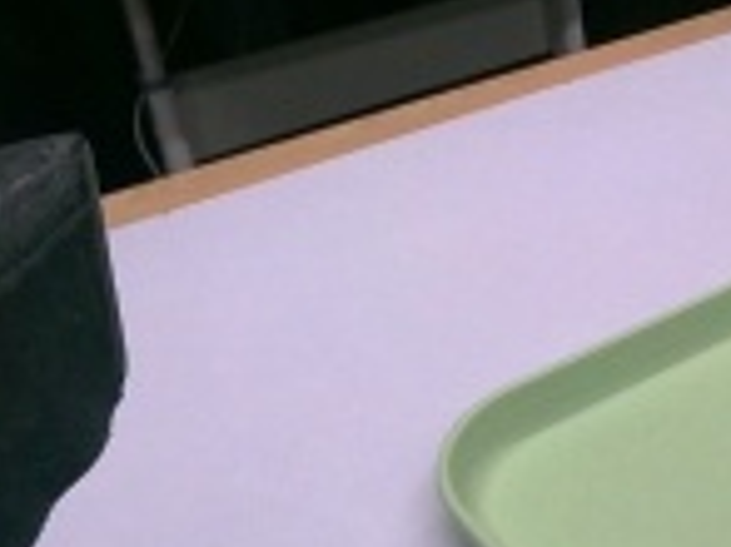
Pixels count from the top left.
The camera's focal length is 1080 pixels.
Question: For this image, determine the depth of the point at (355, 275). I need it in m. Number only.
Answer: 0.392

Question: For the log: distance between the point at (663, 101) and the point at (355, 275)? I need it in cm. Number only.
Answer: 18.6

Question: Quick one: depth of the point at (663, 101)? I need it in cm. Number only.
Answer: 48.4

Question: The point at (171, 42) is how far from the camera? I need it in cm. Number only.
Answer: 201.2

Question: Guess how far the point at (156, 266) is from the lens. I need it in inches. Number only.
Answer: 17.2

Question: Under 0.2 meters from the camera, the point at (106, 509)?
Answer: No

